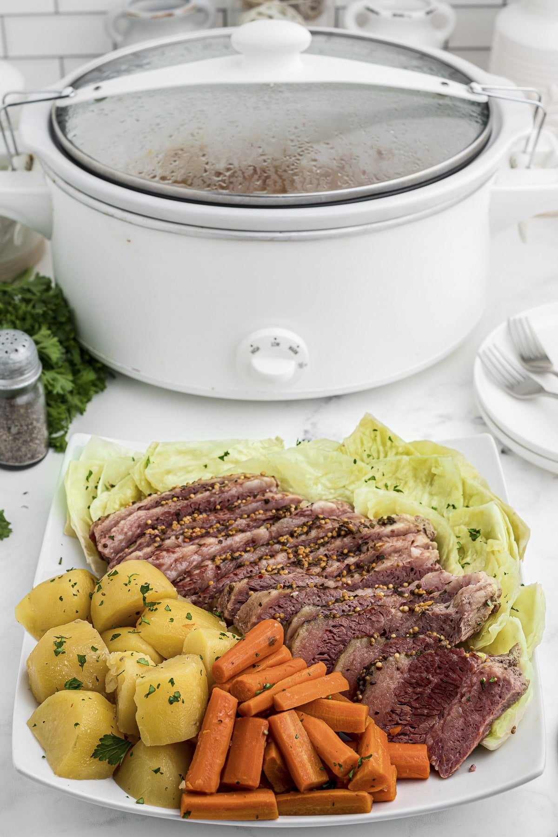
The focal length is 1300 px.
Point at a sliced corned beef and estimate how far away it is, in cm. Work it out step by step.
Pixel: (399, 622)
Endpoints: (290, 645), (496, 602)
Size in the image = sqrt((496 - 290)**2 + (645 - 602)**2) = 210 px
Real size ~ 13.4 cm
Depth = focal length * real size / size in the image = 1300 * 13.4 / 210 = 83.0 cm
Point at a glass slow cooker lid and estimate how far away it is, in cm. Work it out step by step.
Pixel: (273, 118)
Endpoints: (52, 118), (487, 118)
Size in the image = 487 - 52 = 435 px
Real size ~ 33.2 cm
Depth = focal length * real size / size in the image = 1300 * 33.2 / 435 = 99.2 cm
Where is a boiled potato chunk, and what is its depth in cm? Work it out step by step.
Pixel: (75, 732)
Endpoints: (63, 691), (86, 778)
Size in the image = sqrt((86 - 63)**2 + (778 - 691)**2) = 90 px
Real size ~ 5.3 cm
Depth = focal length * real size / size in the image = 1300 * 5.3 / 90 = 76.6 cm
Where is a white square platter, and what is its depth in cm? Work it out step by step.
Pixel: (410, 793)
Endpoints: (21, 660), (544, 743)
Size in the image = sqrt((544 - 21)**2 + (743 - 660)**2) = 530 px
Real size ~ 31.4 cm
Depth = focal length * real size / size in the image = 1300 * 31.4 / 530 = 77.0 cm
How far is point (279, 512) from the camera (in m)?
0.915
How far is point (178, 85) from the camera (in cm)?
100.3
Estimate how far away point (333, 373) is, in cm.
102.0
